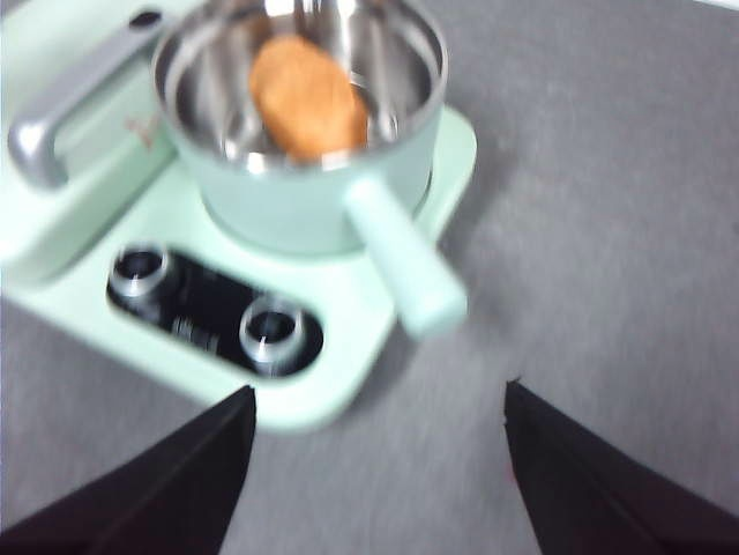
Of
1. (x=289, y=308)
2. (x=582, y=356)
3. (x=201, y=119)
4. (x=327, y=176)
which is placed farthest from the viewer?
(x=582, y=356)

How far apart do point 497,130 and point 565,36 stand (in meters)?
0.154

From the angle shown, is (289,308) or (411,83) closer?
(289,308)

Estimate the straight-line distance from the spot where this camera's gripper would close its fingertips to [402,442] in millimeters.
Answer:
208

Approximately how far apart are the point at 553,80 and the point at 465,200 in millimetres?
170

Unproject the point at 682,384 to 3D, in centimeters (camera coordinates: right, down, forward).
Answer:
(19.5, 7.0, 33.5)

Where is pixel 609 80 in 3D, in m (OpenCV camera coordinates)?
(0.214, -0.181, 0.486)

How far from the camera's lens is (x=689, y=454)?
31.3 cm

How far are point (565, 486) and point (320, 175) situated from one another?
0.190 metres

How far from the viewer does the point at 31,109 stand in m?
0.279

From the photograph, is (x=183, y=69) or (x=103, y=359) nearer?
(x=183, y=69)

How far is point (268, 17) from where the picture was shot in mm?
309

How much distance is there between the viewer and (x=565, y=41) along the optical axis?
20.34 inches

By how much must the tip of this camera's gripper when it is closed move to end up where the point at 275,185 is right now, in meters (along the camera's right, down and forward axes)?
(-0.052, -0.074, 0.132)

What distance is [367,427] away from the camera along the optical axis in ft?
1.057

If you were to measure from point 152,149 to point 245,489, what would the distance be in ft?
0.718

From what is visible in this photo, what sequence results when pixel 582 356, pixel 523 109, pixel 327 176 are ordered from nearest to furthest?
1. pixel 327 176
2. pixel 582 356
3. pixel 523 109

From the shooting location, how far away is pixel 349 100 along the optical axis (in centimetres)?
28.4

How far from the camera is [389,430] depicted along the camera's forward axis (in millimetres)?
322

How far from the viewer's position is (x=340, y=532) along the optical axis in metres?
0.292

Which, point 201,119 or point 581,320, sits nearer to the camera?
point 201,119

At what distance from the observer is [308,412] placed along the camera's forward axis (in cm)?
27.2

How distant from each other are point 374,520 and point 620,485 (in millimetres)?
245

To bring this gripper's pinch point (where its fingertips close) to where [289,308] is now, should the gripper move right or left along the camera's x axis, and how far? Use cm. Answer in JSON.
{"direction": "left", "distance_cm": 4.9}

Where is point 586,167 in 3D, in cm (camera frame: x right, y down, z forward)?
(17.1, -9.0, 43.1)

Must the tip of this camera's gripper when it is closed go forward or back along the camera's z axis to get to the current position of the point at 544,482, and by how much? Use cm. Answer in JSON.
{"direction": "back", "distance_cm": 2.5}

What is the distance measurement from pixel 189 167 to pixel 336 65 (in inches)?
3.95
